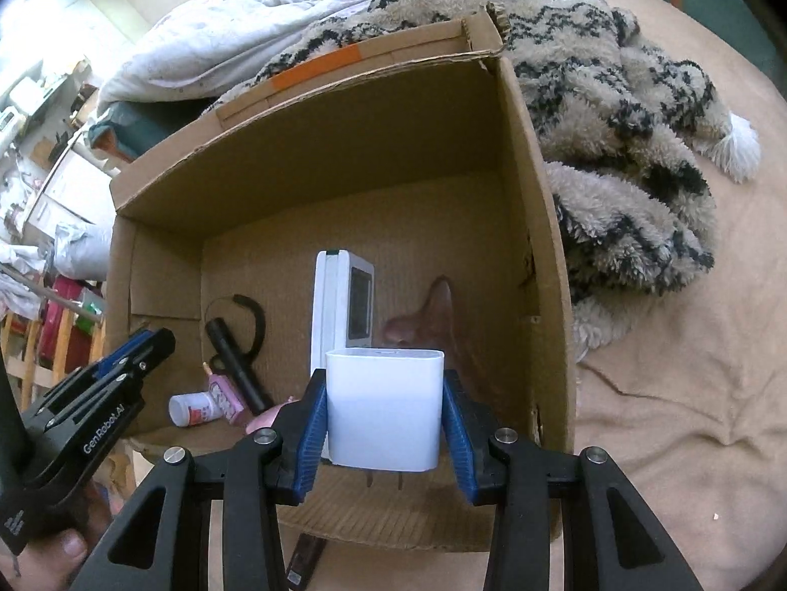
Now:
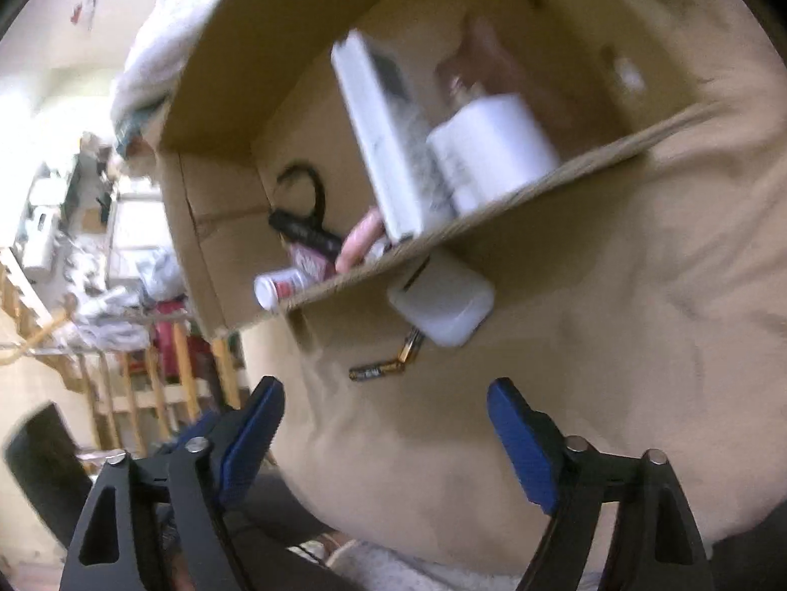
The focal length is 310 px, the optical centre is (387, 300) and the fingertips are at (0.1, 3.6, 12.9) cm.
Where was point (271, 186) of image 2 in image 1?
[210, 296]
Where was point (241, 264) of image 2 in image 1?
[161, 369]
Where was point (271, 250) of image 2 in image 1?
[192, 365]
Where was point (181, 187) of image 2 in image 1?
[128, 264]
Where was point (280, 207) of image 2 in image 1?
[219, 317]
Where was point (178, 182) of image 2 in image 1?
[126, 255]
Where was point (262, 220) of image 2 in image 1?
[192, 328]
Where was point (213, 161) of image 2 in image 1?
[164, 247]
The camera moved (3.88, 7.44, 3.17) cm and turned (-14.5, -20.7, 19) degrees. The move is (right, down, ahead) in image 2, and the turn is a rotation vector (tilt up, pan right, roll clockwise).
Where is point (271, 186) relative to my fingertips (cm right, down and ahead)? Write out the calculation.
In image 1: (210, 296)
Lens distortion: too large to triangulate
Depth ≈ 26.0 cm
Right of the camera ≈ -10.8 cm
Down from the camera ≈ -10.5 cm
Offset = (right, down, depth) − fingertips = (-10.8, -10.5, 26.0) − (0.1, 3.6, 12.9) = (-10.9, -14.1, 13.1) cm
Between the fingers? no
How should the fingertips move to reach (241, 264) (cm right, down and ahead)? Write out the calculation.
In image 1: (161, 369)
Lens distortion: too large to triangulate
Depth ≈ 24.1 cm
Right of the camera ≈ -12.4 cm
Down from the camera ≈ -3.1 cm
Offset = (right, down, depth) − fingertips = (-12.4, -3.1, 24.1) − (0.1, 3.6, 12.9) = (-12.5, -6.7, 11.2) cm
Between the fingers? no
